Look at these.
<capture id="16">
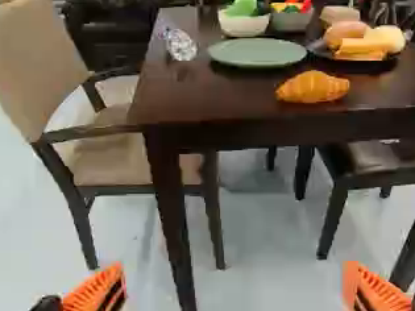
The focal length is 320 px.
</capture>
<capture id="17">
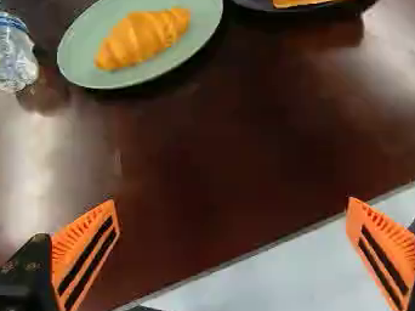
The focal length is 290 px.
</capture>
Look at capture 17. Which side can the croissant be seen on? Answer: Left
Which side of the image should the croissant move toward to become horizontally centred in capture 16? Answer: Left
